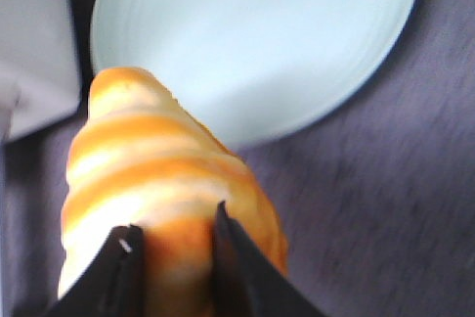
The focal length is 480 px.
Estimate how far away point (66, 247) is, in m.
0.123
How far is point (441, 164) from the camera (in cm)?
21.9
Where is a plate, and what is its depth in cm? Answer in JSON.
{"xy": [262, 10], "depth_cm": 28.6}
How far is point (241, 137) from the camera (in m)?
0.252
